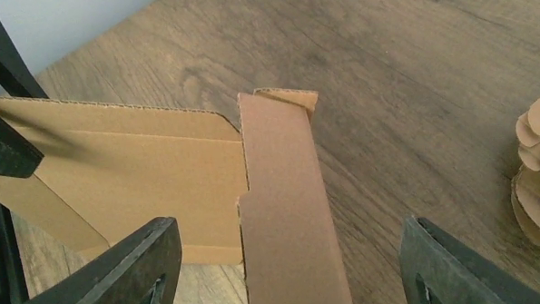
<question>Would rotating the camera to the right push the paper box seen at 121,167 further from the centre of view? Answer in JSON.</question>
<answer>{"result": "yes"}</answer>
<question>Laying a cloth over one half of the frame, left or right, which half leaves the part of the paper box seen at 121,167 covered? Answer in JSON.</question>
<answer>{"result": "left"}</answer>
